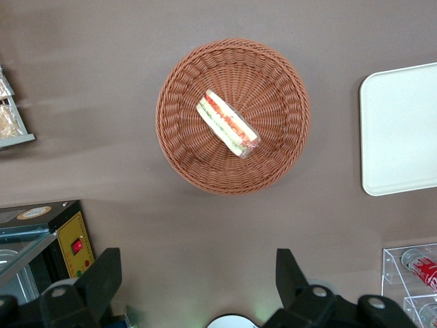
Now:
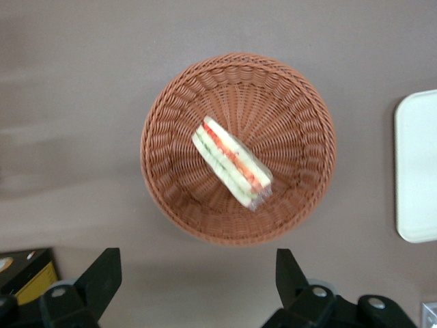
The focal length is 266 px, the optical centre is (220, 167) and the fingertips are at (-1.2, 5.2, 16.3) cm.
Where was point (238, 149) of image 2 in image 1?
[233, 114]
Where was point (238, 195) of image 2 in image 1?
[232, 147]
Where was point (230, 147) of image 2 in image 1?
[226, 112]
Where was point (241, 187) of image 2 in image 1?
[234, 141]
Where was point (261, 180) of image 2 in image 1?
[250, 135]
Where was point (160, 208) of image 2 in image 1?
[171, 163]
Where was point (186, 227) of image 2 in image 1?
[191, 179]
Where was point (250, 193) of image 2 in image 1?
[241, 145]
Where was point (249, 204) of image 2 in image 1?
[240, 154]
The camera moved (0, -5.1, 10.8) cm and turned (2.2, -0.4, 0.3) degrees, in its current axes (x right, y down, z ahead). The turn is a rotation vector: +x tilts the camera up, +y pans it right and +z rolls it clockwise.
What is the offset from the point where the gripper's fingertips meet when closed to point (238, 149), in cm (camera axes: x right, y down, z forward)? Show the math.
In image 1: (233, 114)
Lens distortion: small
Corrected for the turn = (233, 114) rotated by (-2.2, 0.4, -0.3) degrees = (235, 124)
Shift in y = 124 - 149 = -25 px
Pixels from centre = 124 - 167 = -43 px
Depth = (focal length * move down - pixels from centre * move ahead) / shift = (266 * (-5.1) - (-43) * 10.8) / (-25) = (-1356.6 - (-464.4)) / (-25) = -892.2 / (-25) = 35.7 cm
Right of the camera = (x - centre x) * depth / focal length = (238 - 220) * 35.7 / 266 = 2.4 cm
Down from the camera = (y - centre y) * depth / focal length = (149 - 167) * 35.7 / 266 = -2.4 cm
From the fingertips = (right, down, depth) - fingertips = (2.4, -2.4, 35.7) - (-1.2, 5.2, 16.3) = (3.6, -7.6, 19.4) cm
Would the fingertips close on that exact spot? no
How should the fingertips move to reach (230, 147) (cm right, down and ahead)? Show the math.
In image 1: (226, 112)
Lens distortion: small
Corrected for the turn = (226, 112) rotated by (-2.2, 0.4, -0.3) degrees = (228, 123)
Shift in y = 123 - 147 = -24 px
Pixels from centre = 123 - 167 = -44 px
Depth = (focal length * move down - pixels from centre * move ahead) / shift = (266 * (-5.1) - (-44) * 10.8) / (-24) = (-1356.6 - (-475.2)) / (-24) = -881.4 / (-24) = 36.7 cm
Right of the camera = (x - centre x) * depth / focal length = (230 - 220) * 36.7 / 266 = 1.4 cm
Down from the camera = (y - centre y) * depth / focal length = (147 - 167) * 36.7 / 266 = -2.8 cm
From the fingertips = (right, down, depth) - fingertips = (1.4, -2.8, 36.7) - (-1.2, 5.2, 16.3) = (2.6, -8.0, 20.4) cm
Would the fingertips close on that exact spot? no
